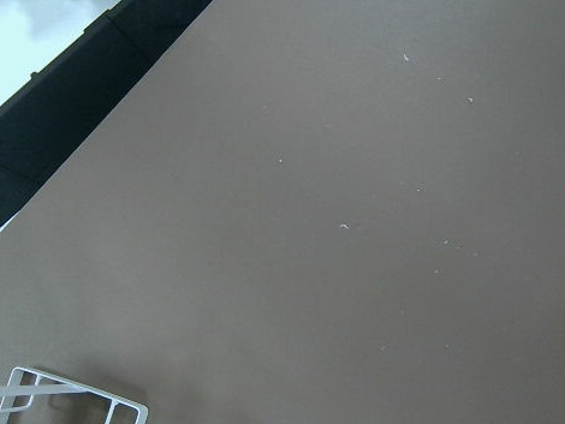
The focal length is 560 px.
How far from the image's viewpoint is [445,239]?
44.7 centimetres

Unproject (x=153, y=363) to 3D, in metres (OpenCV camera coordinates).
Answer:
(-0.110, 0.130, 0.484)

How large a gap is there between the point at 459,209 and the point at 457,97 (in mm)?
101

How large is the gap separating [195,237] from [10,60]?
441 millimetres

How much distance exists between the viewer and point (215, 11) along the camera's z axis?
1.867 ft

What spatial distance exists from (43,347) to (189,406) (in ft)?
0.499

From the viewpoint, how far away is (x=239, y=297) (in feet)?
1.574

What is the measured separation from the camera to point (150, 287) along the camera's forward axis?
504 mm

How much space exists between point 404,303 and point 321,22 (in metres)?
0.277

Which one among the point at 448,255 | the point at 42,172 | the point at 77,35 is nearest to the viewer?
the point at 448,255

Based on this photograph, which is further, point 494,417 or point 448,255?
point 448,255

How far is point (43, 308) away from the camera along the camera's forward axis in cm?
52.7

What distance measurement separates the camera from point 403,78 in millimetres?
495

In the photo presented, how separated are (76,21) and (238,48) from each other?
0.316m

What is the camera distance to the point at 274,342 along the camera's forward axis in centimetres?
46.1

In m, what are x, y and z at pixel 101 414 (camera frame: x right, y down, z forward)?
(-0.153, 0.173, 0.483)

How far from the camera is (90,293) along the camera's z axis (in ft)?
1.700

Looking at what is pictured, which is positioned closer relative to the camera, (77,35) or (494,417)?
(494,417)

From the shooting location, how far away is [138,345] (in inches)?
19.37

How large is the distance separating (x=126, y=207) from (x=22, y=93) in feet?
0.487

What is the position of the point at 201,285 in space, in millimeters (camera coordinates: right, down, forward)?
(-71, 64, 492)

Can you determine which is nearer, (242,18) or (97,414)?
(97,414)

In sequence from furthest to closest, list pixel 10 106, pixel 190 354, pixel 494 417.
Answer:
1. pixel 10 106
2. pixel 190 354
3. pixel 494 417
